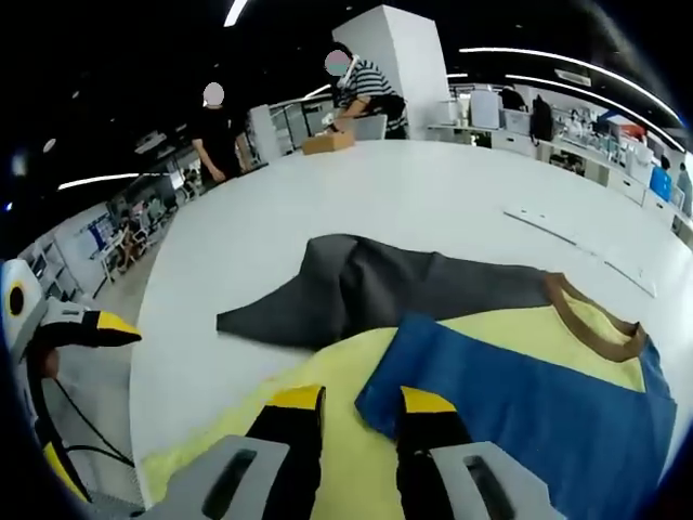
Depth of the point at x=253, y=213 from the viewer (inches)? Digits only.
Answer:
19.3
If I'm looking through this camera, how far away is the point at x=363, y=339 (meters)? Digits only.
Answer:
0.168
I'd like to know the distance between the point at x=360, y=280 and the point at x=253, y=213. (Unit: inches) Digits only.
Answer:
16.1
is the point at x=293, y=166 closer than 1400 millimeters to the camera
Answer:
yes
